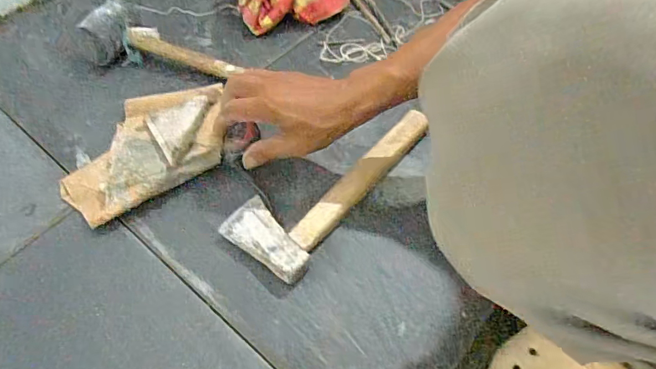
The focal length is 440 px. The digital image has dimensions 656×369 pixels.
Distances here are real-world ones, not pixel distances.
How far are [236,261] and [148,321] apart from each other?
0.098 metres

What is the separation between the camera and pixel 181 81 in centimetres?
59.1

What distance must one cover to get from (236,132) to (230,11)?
0.300 m

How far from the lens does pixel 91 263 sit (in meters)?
0.425

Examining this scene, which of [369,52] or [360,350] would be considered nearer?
[360,350]

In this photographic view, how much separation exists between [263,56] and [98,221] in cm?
34.0

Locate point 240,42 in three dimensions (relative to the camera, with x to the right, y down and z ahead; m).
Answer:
(-0.133, -0.213, 0.641)

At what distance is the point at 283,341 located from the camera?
0.390 m

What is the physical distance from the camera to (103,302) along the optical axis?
40.1 centimetres

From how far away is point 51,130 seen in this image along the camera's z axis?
1.735 ft

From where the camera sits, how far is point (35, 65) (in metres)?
0.592

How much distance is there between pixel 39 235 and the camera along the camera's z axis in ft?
1.448

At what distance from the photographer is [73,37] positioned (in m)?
0.618

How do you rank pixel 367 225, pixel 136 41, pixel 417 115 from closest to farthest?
1. pixel 367 225
2. pixel 417 115
3. pixel 136 41

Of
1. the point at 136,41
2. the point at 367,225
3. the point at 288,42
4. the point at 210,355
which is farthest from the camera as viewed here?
the point at 288,42

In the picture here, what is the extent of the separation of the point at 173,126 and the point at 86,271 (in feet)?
0.601

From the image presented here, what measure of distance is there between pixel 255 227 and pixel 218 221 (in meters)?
0.047

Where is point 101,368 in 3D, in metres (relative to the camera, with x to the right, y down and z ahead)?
(-0.197, 0.159, 0.362)

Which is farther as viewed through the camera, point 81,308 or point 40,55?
point 40,55

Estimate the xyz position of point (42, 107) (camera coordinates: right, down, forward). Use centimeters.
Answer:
(-38.0, -10.3, 54.7)

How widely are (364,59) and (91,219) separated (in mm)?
415

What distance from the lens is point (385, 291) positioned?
42.2cm

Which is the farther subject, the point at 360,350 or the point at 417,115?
the point at 417,115
